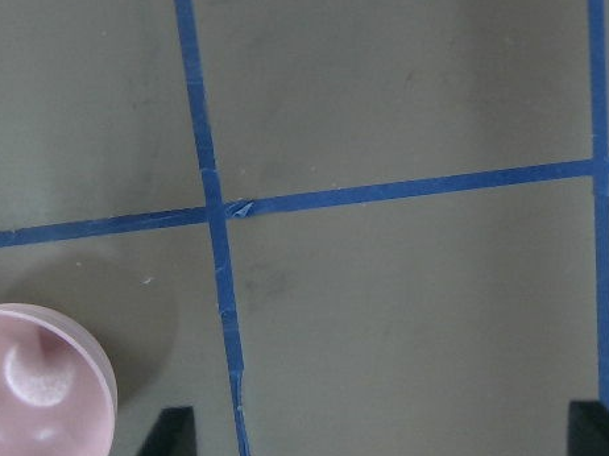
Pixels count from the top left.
(1) Tell me the distance from the viewpoint to the surface at (x=460, y=207).
Solution: 36.8 cm
(2) Say the depth of the surface at (x=162, y=224).
Solution: 36.8 cm
(3) Camera distance of the surface at (x=517, y=77)?
Solution: 35.2 cm
